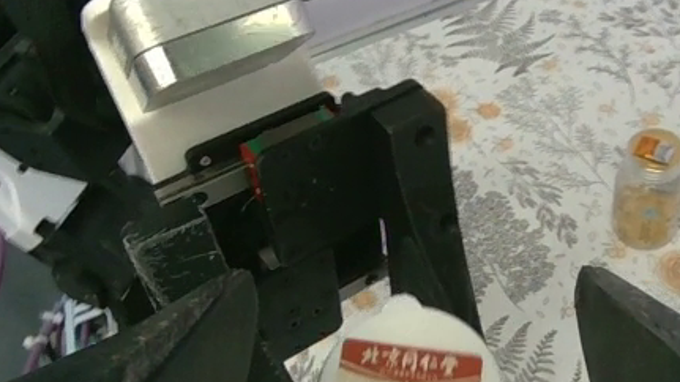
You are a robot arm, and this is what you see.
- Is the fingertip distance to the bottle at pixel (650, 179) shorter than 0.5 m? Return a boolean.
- True
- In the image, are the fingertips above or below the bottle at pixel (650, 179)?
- Below
